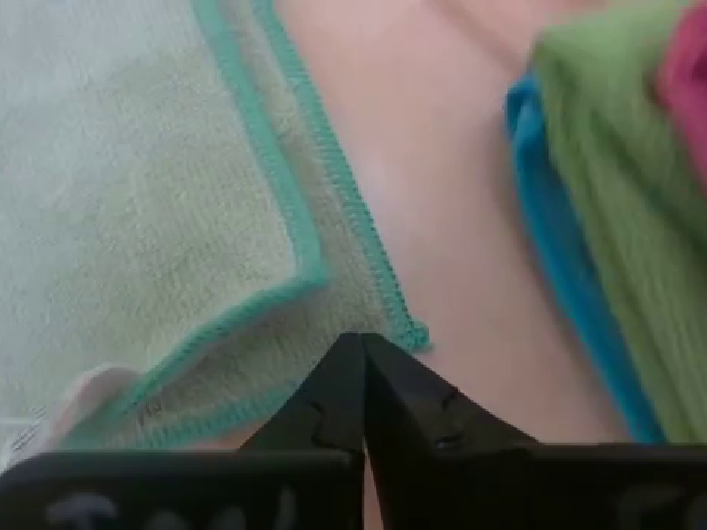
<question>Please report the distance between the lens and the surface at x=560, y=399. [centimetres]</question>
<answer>11.7</answer>
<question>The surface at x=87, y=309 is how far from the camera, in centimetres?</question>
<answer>11.1</answer>
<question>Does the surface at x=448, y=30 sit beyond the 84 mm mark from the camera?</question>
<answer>Yes</answer>
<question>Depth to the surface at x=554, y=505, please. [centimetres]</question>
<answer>3.8</answer>
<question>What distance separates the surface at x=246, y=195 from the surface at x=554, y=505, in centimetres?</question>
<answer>9.7</answer>
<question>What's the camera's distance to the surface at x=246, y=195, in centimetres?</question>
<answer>11.8</answer>
